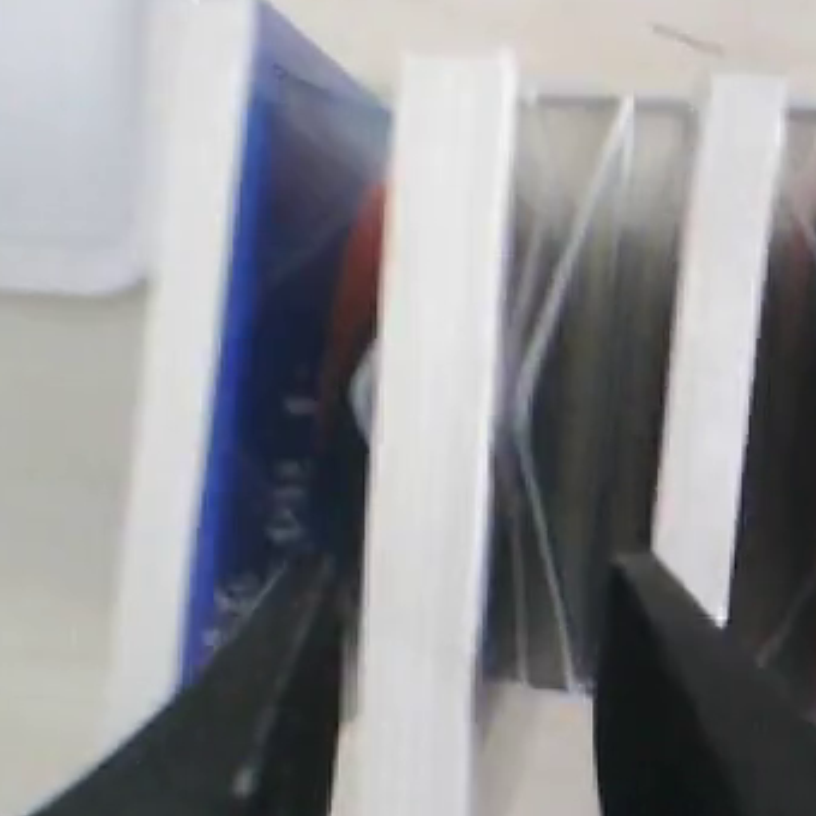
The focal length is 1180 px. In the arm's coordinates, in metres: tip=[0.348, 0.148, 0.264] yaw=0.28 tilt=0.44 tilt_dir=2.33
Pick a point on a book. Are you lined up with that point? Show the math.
Book: at (250, 454)
Going straight down, the gripper lands at: (637, 457)
Gap right in the picture ~ -0.055 m
Gap up in the picture ~ 0.012 m
Picture right, in the arm's axes = (cos(yaw), sin(yaw)) = (cos(0.28), sin(0.28)) = (0.961, 0.276)
Picture up, in the arm's axes = (-sin(yaw), cos(yaw)) = (-0.276, 0.961)
Move = gap right * picture right + gap up * picture up = -0.055 * (0.961, 0.276) + 0.012 * (-0.276, 0.961) = (-0.056, -0.004) m
Target = tip + move = (0.348, 0.148) + (-0.056, -0.004) = (0.292, 0.144) m
Distance to move = sqrt((-0.056)**2 + (-0.004)**2) = 0.056 m
Lined up (within 0.02 m)? 0.056 >= 0.02, so no
